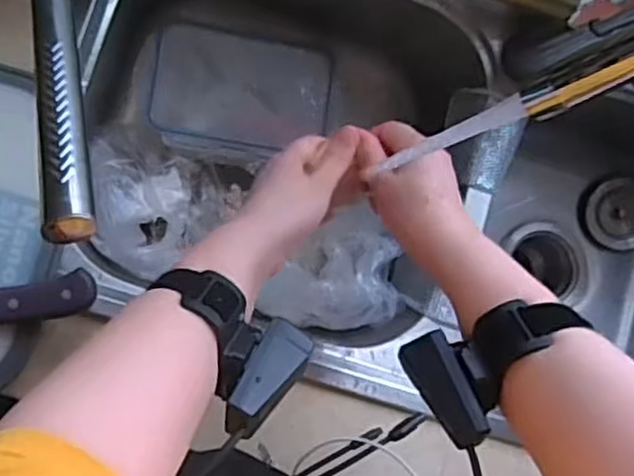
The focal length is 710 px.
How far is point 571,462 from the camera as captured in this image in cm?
41.4

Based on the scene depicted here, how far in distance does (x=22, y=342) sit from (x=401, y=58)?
1.655ft

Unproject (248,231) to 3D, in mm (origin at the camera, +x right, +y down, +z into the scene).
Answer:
(-44, -4, 450)

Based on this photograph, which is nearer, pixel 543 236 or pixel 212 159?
pixel 212 159

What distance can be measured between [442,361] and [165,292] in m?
0.183

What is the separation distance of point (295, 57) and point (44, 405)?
505 millimetres

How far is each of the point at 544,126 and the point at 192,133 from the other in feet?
1.396

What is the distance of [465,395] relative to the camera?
0.456m

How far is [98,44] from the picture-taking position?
0.595m

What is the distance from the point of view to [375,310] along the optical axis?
677 mm

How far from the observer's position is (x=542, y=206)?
35.32 inches

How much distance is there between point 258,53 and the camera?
72.4 centimetres

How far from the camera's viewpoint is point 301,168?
532 mm

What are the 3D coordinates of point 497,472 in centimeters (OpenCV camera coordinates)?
(15.6, 20.6, 65.5)

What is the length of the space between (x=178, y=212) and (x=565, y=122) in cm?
47.6

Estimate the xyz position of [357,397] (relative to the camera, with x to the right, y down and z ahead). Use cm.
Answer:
(3.4, 13.9, 63.3)

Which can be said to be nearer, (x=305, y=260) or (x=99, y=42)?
(x=99, y=42)

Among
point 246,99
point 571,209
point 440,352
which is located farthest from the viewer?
point 571,209

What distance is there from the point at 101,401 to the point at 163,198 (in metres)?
0.389

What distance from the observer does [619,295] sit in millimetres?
865

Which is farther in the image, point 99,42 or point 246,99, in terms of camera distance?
point 246,99

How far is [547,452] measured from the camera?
425 mm

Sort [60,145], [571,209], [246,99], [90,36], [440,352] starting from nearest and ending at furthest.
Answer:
[60,145]
[440,352]
[90,36]
[246,99]
[571,209]
